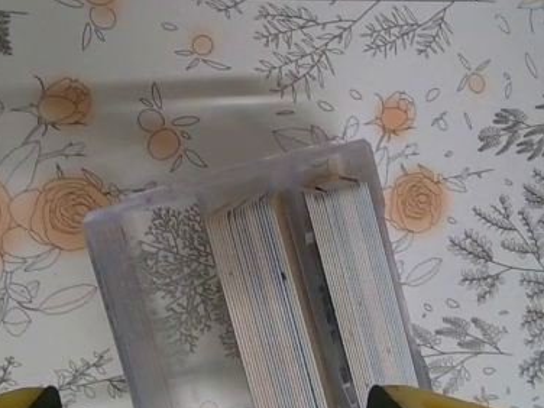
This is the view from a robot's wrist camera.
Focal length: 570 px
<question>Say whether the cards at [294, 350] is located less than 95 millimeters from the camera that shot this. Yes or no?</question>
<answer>no</answer>
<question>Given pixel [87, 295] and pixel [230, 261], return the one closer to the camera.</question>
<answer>Pixel [230, 261] is closest.</answer>
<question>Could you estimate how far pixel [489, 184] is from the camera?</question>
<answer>Around 273 millimeters.</answer>
